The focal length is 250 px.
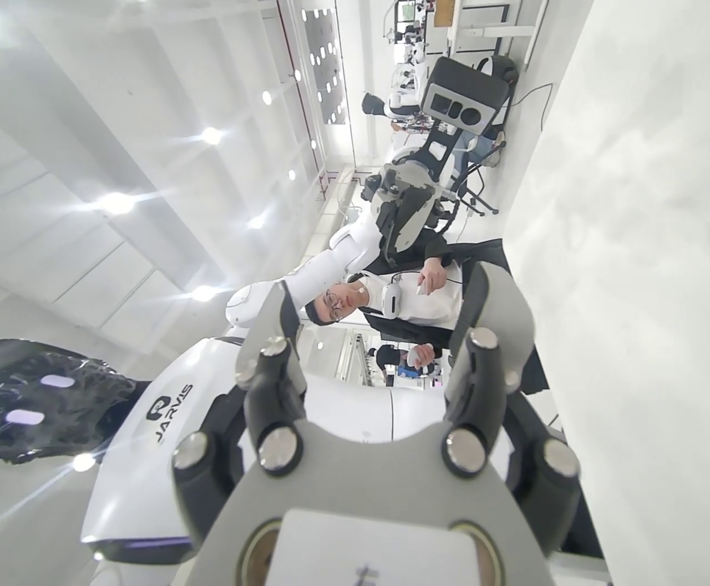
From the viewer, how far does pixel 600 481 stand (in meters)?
0.249

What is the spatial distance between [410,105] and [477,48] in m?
1.002

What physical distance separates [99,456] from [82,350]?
3.584 meters

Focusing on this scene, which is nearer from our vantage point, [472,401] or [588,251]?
[472,401]

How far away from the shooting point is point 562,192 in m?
0.342

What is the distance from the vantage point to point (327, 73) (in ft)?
16.866

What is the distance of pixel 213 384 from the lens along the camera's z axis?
38.2 centimetres

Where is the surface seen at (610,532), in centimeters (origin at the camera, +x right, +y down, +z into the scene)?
(22.1, 24.4, 23.0)

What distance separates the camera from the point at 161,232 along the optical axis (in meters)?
3.202

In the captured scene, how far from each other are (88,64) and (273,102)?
95.30 inches

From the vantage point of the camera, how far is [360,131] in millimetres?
5696

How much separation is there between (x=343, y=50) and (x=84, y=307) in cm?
575.2

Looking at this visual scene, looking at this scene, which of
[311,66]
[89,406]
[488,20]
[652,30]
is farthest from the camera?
[311,66]

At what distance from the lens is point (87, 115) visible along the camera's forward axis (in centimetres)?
248.2

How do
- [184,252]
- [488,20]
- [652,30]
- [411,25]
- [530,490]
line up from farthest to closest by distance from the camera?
[411,25], [184,252], [488,20], [652,30], [530,490]

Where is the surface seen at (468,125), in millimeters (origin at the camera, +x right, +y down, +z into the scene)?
(86, -138, 229)

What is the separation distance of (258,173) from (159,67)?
5.312 ft

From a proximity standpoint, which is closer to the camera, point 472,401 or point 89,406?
point 472,401

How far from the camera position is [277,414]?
67 millimetres

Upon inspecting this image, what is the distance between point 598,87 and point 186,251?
171.88 inches

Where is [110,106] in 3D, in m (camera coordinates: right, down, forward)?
(-2.802, -1.764, 2.591)

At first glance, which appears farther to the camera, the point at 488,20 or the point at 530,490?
the point at 488,20

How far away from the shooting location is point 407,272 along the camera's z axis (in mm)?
1063
